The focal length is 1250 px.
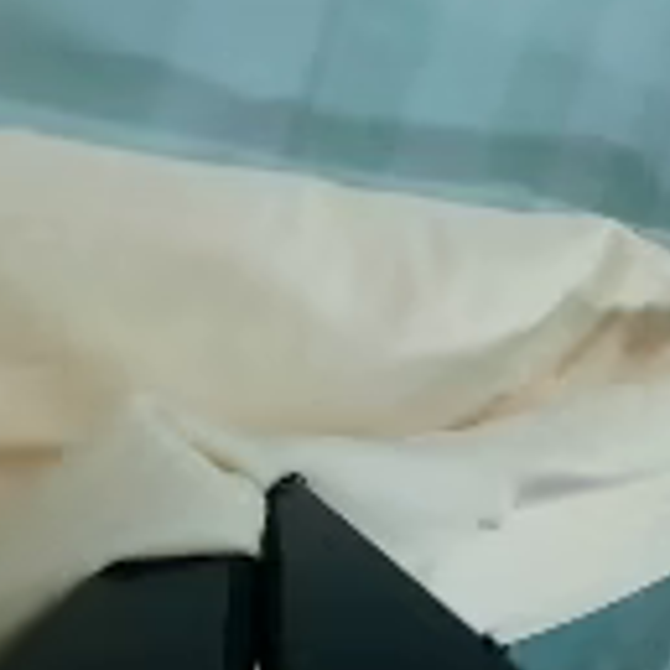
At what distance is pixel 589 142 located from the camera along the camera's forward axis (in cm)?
36.6

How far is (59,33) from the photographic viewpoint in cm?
20.9

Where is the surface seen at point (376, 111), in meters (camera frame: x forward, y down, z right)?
(0.283, -0.051, 0.009)

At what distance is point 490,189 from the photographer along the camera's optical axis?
0.334m

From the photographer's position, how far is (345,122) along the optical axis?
27.6cm

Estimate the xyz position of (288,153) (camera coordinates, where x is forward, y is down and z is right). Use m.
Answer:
(0.265, -0.039, -0.010)

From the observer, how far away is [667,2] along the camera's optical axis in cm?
37.1

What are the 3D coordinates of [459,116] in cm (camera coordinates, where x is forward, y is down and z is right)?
(30.9, -5.4, 3.1)

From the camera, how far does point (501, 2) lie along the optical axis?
30.7cm

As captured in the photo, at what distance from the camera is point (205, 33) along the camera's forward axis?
23.5cm

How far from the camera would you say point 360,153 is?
284mm

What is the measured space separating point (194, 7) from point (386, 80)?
64 mm

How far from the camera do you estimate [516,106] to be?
0.328 meters

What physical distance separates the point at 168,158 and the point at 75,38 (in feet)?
0.112

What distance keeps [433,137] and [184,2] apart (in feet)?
0.303
